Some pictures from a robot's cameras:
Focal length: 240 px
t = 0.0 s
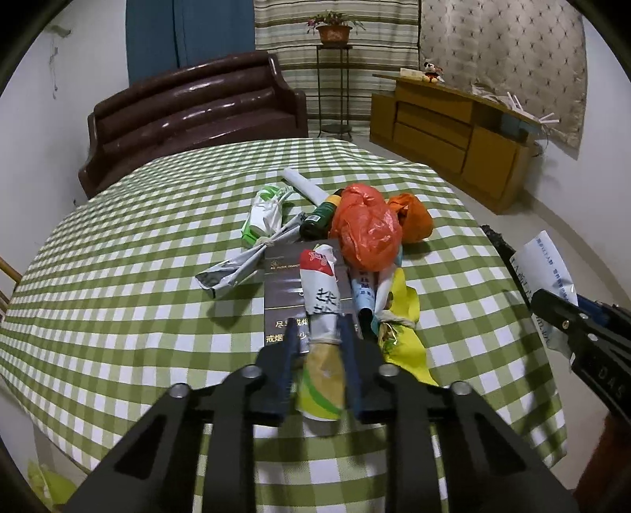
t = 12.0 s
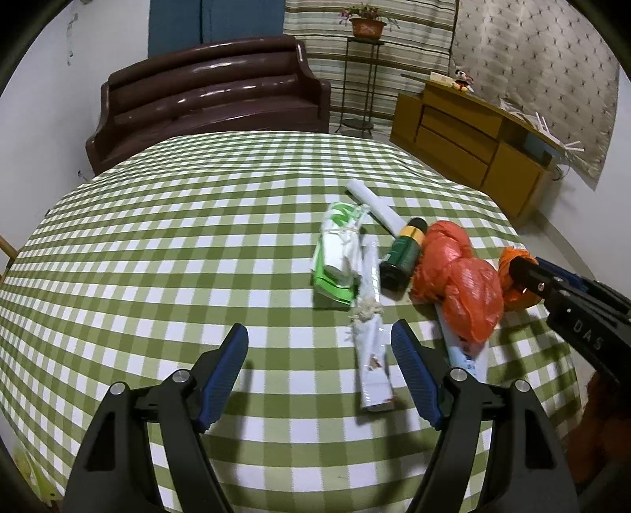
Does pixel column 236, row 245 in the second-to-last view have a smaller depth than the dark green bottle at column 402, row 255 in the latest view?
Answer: No
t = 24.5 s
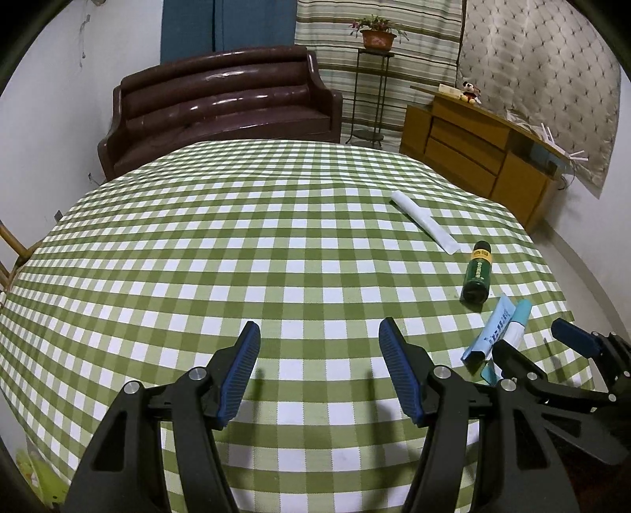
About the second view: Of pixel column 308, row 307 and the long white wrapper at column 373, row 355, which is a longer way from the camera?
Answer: Pixel column 308, row 307
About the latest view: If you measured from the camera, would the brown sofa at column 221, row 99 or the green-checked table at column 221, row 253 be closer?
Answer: The green-checked table
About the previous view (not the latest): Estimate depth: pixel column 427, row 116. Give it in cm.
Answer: 138.7cm
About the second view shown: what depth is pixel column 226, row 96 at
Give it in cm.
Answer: 144.8cm
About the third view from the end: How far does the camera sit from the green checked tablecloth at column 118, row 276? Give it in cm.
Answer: 18.8cm
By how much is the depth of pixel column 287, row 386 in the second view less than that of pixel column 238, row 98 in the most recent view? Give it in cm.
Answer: 139.7cm
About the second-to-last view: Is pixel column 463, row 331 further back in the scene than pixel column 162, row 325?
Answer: No
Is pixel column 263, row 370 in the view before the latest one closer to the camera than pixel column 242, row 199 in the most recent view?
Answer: Yes
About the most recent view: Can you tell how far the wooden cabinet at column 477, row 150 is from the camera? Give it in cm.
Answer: 120.2cm
